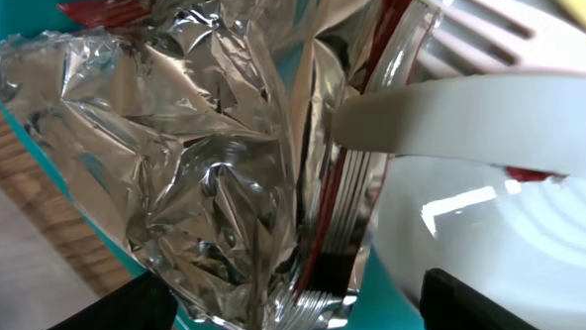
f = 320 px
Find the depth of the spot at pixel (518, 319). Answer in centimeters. Around 6.2 cm.
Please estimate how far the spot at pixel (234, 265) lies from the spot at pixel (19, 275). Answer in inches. roughly 5.6 in
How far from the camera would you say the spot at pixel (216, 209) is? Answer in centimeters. I'd say 7.8 cm.
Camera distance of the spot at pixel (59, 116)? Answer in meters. About 0.084 m.
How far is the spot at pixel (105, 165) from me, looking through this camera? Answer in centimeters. Close to 8.2 cm.
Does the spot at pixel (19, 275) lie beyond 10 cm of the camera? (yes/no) Yes
